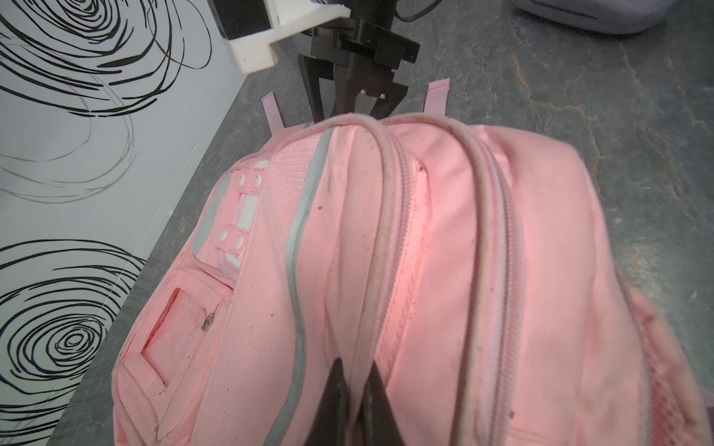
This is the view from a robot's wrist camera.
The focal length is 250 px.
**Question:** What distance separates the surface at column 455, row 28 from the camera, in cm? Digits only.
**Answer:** 35.2

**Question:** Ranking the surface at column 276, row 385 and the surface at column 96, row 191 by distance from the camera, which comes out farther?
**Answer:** surface at column 96, row 191

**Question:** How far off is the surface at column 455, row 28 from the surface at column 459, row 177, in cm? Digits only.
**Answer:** 36.6

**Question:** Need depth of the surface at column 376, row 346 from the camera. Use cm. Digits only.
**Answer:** 8.6

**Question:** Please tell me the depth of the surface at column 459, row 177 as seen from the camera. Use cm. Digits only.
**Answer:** 9.9

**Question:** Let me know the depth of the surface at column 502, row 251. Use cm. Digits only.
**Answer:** 8.9

